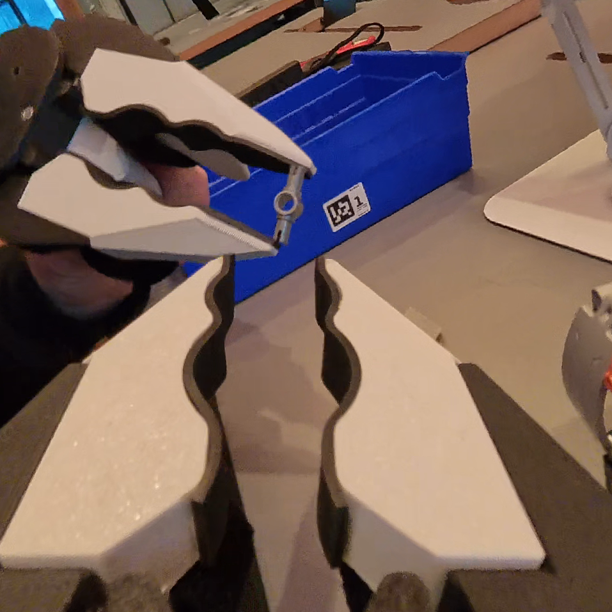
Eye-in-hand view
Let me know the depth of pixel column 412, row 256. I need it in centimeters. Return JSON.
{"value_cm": 41.9}

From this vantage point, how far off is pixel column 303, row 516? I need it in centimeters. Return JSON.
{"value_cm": 26.8}

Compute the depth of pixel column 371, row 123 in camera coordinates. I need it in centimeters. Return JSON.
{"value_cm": 42.6}

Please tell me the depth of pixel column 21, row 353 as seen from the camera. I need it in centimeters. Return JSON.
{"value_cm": 36.9}

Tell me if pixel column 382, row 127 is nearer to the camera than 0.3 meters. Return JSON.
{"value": false}

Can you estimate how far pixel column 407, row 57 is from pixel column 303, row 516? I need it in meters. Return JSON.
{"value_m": 0.439}

